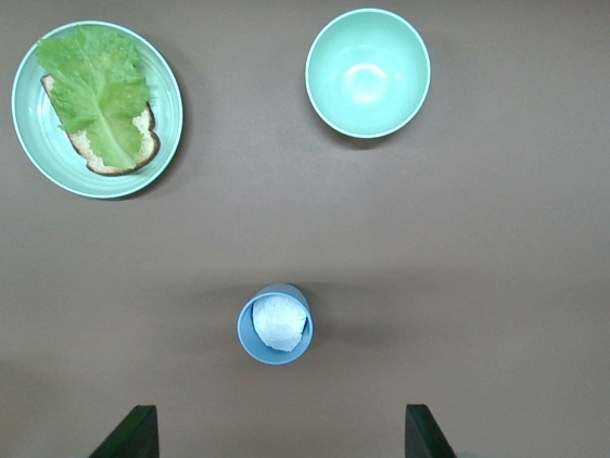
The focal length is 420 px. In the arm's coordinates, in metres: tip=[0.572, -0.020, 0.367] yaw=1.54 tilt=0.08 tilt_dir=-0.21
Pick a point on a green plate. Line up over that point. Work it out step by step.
Green plate: at (165, 153)
Spot straight below the gripper: (305, 255)
Gap right in the picture ≈ -0.165 m
Gap up in the picture ≈ 0.130 m
Picture right, in the arm's axes = (cos(yaw), sin(yaw)) = (cos(1.54), sin(1.54)) = (0.031, 1.000)
Picture up, in the arm's axes = (-sin(yaw), cos(yaw)) = (-1.000, 0.031)
Move = gap right * picture right + gap up * picture up = -0.165 * (0.031, 1.000) + 0.130 * (-1.000, 0.031) = (-0.135, -0.161) m
Goal = tip + move = (0.572, -0.020) + (-0.135, -0.161) = (0.437, -0.181) m
Distance to move = sqrt((-0.135)^2 + (-0.161)^2) = 0.210 m
Already lined up (within 0.02 m)? 0.210 >= 0.02, so no
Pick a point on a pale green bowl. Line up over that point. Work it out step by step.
Pale green bowl: at (368, 72)
Spot straight below the gripper: (305, 255)
Gap right in the picture ≈ 0.079 m
Gap up in the picture ≈ 0.218 m
Picture right, in the arm's axes = (cos(yaw), sin(yaw)) = (cos(1.54), sin(1.54)) = (0.031, 1.000)
Picture up, in the arm's axes = (-sin(yaw), cos(yaw)) = (-1.000, 0.031)
Move = gap right * picture right + gap up * picture up = 0.079 * (0.031, 1.000) + 0.218 * (-1.000, 0.031) = (-0.216, 0.086) m
Goal = tip + move = (0.572, -0.020) + (-0.216, 0.086) = (0.356, 0.066) m
Distance to move = sqrt((-0.216)^2 + 0.086^2) = 0.232 m
Already lined up (within 0.02 m)? 0.232 >= 0.02, so no
